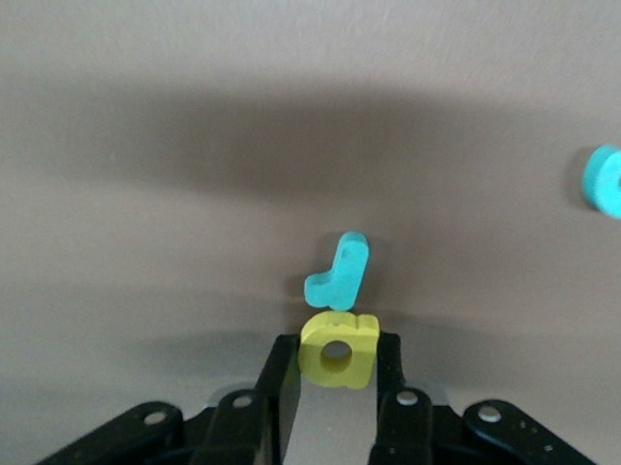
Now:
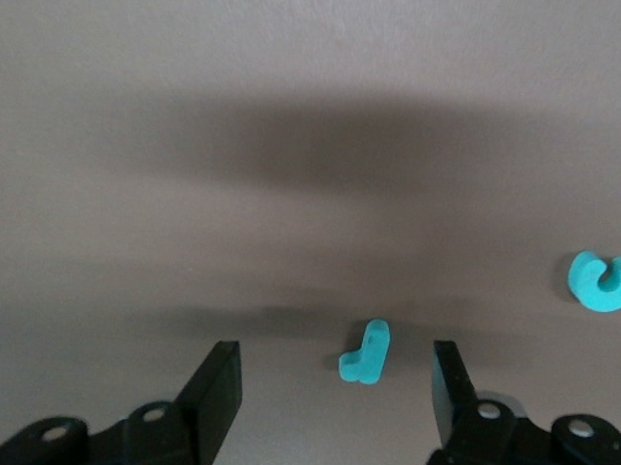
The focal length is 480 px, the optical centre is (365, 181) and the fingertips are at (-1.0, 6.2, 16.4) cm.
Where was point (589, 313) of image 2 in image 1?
[605, 223]
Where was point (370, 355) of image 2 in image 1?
[344, 274]
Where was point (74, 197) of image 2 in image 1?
out of view
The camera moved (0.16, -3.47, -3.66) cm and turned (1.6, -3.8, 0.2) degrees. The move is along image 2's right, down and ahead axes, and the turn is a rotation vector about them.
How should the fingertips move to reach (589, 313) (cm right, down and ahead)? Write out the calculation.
Same point in image 1: (605, 223)
Lens distortion: small
Corrected for the turn = (605, 223) rotated by (-1.6, 3.8, -0.2) degrees = (647, 237)
Shift in y = 237 - 313 = -76 px
Pixels from centre = 237 - 181 = 56 px
Depth = (focal length * move down - pixels from centre * move ahead) / shift = (480 * (-3.47) - 56 * (-3.66)) / (-76) = (-1665.6 - (-204.96)) / (-76) = -1460.64 / (-76) = 19.2 cm
Right of the camera = (x - centre x) * depth / focal length = (589 - 365) * 19.2 / 480 = 9.0 cm
Down from the camera = (y - centre y) * depth / focal length = (313 - 181) * 19.2 / 480 = 5.3 cm
From the fingertips = (right, down, depth) - fingertips = (9.0, 5.3, 19.2) - (-1.0, 6.2, 16.4) = (10.0, -0.9, 2.8) cm
Would the fingertips close on that exact spot? no
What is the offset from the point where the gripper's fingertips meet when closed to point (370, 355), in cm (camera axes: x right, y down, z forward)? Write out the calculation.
Same point in image 1: (344, 274)
Lens distortion: small
Corrected for the turn = (344, 274) rotated by (-1.6, 3.8, -0.2) degrees = (376, 288)
Shift in y = 288 - 355 = -67 px
Pixels from centre = 288 - 181 = 107 px
Depth = (focal length * move down - pixels from centre * move ahead) / shift = (480 * (-3.47) - 107 * (-3.66)) / (-67) = (-1665.6 - (-391.62)) / (-67) = -1273.98 / (-67) = 19.0 cm
Right of the camera = (x - centre x) * depth / focal length = (370 - 365) * 19.0 / 480 = 0.2 cm
Down from the camera = (y - centre y) * depth / focal length = (355 - 181) * 19.0 / 480 = 6.9 cm
From the fingertips = (right, down, depth) - fingertips = (0.2, 6.9, 19.0) - (-1.0, 6.2, 16.4) = (1.2, 0.7, 2.6) cm
Would the fingertips close on that exact spot? no
